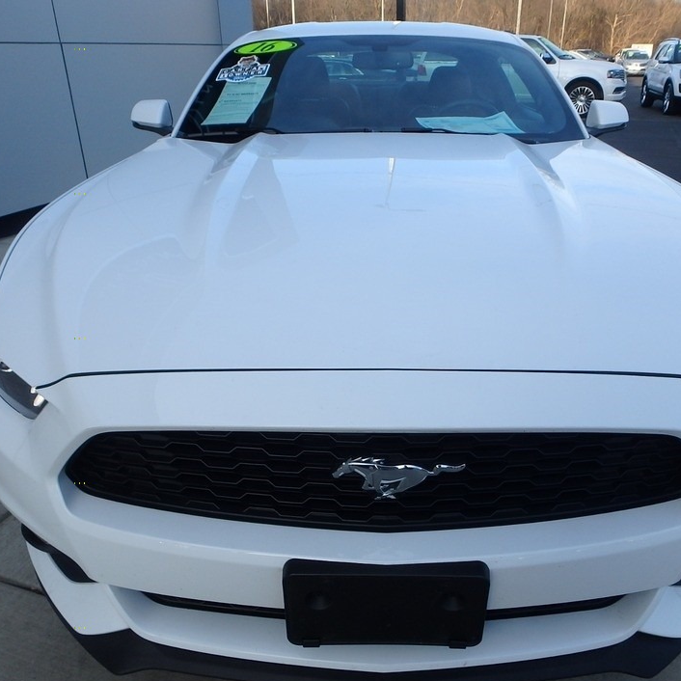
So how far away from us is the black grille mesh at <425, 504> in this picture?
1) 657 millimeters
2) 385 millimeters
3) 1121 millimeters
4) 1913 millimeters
4
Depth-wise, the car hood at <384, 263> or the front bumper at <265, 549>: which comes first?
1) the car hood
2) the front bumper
2
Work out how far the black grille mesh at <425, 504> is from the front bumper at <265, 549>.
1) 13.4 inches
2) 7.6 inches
1
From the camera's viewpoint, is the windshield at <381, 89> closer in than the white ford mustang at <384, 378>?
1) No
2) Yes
1
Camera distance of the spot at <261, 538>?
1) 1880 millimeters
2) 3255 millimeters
1
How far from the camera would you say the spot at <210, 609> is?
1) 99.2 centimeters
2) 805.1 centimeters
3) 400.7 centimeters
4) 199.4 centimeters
4
